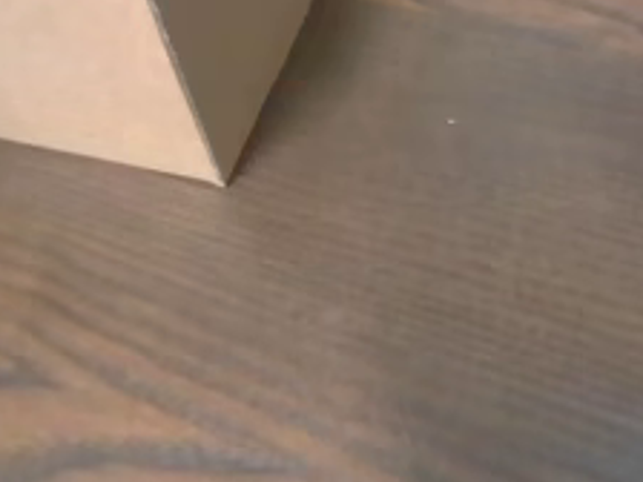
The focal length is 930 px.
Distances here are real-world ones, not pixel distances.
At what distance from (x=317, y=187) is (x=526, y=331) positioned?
8.6 centimetres

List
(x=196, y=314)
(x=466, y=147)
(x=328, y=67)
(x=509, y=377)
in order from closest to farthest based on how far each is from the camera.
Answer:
(x=509, y=377)
(x=196, y=314)
(x=466, y=147)
(x=328, y=67)

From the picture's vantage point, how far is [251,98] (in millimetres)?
327

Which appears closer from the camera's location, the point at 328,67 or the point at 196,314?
the point at 196,314

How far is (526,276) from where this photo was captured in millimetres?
288

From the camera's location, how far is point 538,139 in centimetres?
31.5

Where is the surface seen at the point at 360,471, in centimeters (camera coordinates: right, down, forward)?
(1.1, 6.6, 26.1)

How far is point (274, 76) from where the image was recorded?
34.2cm

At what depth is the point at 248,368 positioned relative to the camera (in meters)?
0.283

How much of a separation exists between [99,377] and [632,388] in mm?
160

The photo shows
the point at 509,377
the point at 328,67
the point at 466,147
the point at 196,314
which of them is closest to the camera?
the point at 509,377

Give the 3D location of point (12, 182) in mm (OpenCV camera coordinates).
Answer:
(-111, -21, 336)

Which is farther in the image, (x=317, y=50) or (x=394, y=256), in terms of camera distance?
(x=317, y=50)

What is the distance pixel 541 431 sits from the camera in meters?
0.260

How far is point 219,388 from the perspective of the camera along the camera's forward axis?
28.1cm

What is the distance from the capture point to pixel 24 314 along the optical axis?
0.305 metres

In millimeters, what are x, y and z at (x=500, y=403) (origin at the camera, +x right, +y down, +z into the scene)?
(52, 47, 267)

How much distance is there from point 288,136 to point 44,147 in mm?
91

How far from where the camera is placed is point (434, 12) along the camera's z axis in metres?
0.352

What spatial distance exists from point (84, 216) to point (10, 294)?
0.037 m

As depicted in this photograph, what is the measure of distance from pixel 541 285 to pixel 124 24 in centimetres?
14.4

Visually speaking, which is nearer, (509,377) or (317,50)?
(509,377)
